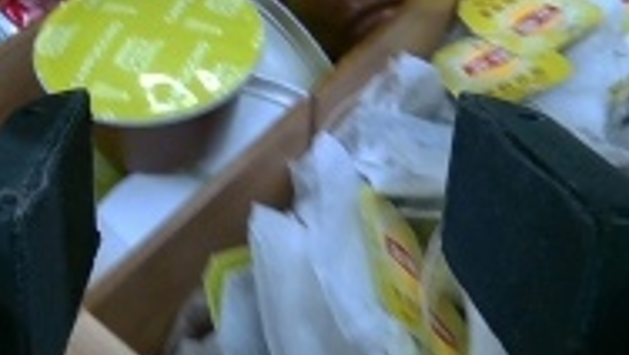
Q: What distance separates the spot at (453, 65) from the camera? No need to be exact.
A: 20 cm
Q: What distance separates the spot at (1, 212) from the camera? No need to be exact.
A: 7 cm
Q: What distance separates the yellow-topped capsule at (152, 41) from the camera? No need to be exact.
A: 16 cm
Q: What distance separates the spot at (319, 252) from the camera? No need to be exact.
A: 13 cm
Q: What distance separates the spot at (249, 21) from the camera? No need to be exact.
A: 17 cm
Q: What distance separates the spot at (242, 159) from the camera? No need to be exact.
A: 15 cm
